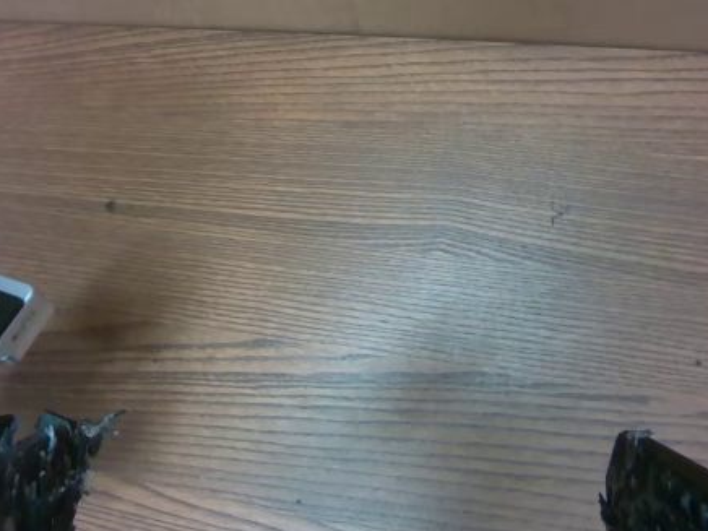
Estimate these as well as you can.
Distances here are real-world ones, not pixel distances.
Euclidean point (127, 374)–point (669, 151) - 17 inches
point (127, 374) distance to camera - 16 inches
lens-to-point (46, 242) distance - 17 inches
